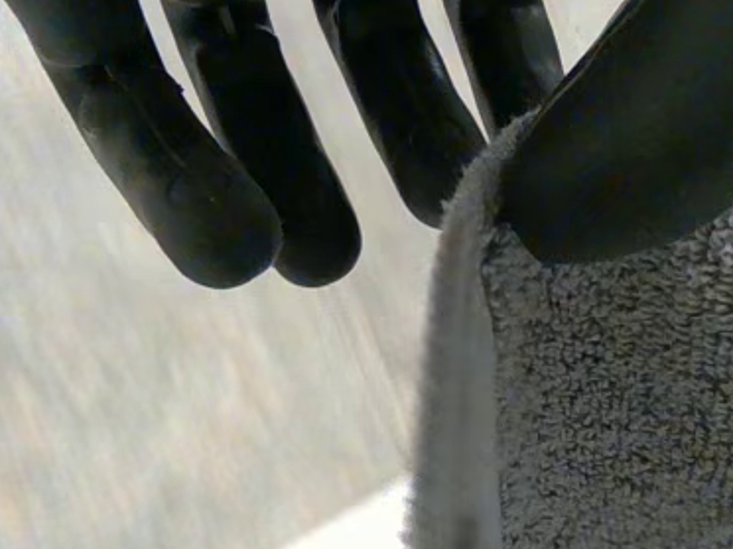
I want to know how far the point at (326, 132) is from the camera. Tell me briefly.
The point at (326, 132) appears at a camera distance of 27.7 in.

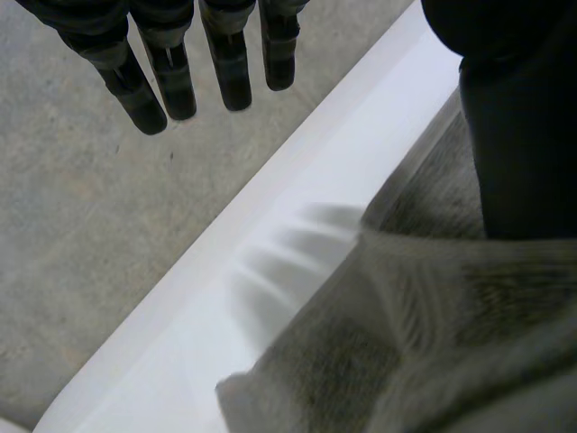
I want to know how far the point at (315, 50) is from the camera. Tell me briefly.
The point at (315, 50) appears at a camera distance of 21.3 in.

